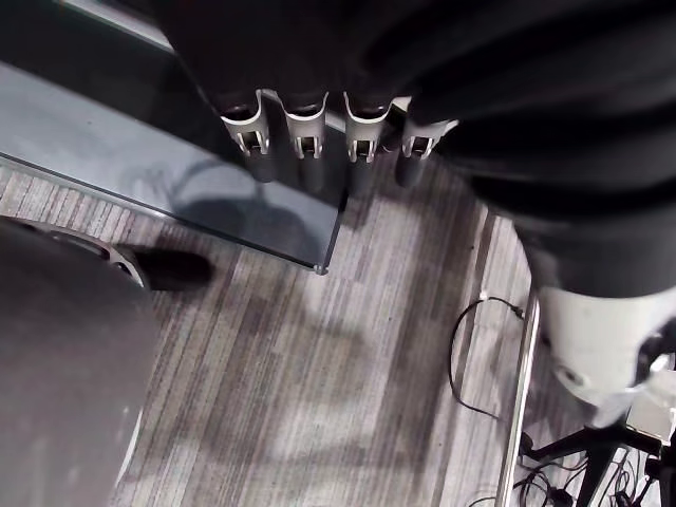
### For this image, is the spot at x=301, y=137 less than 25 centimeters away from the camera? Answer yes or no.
Yes

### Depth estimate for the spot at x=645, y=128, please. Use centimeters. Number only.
5.4

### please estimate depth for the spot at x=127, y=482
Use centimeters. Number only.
54.3

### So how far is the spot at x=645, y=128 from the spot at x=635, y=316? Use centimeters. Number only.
6.1

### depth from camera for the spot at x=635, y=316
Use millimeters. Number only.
91

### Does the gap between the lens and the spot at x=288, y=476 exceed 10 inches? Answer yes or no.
Yes

